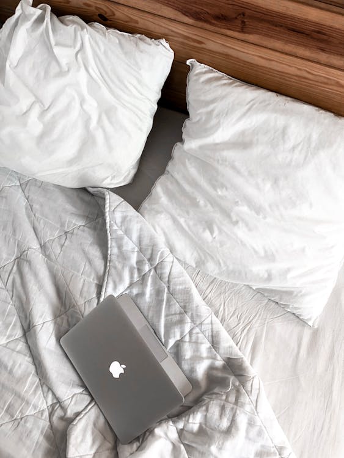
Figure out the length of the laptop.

0.30 m.

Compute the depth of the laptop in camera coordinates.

1.61 m.

